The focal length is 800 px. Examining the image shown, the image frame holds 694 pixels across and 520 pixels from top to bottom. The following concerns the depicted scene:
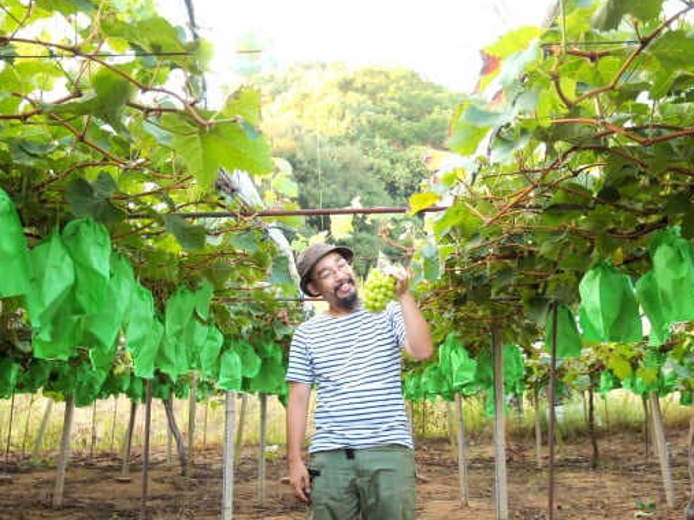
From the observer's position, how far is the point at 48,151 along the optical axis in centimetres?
213

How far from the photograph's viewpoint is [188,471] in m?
11.5

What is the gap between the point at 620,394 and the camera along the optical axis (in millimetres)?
19344

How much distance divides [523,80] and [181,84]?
810 mm

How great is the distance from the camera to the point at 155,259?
3288mm

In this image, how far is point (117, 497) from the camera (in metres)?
9.81

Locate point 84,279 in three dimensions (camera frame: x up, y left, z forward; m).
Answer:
(-0.05, 0.72, 2.19)

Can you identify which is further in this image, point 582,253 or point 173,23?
point 582,253

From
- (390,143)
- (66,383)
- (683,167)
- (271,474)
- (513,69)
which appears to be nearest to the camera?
(513,69)

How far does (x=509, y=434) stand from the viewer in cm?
1845

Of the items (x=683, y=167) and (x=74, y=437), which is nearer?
(x=683, y=167)

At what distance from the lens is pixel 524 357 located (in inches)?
445

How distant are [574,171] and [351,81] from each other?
29535 mm

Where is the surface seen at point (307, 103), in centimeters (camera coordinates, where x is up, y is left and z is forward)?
(549, 139, 2794)

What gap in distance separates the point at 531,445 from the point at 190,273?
15.5 meters

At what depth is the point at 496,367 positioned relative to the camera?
6.06 metres

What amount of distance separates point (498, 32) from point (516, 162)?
0.92 m

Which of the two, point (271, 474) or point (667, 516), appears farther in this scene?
point (271, 474)

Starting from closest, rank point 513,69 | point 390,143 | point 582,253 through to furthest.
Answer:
point 513,69 → point 582,253 → point 390,143

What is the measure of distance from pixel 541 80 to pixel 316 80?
28.9 m

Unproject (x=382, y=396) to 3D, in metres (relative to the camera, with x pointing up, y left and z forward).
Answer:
(-0.47, -0.12, 2.77)

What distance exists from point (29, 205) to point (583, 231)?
196 cm

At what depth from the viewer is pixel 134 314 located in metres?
2.70
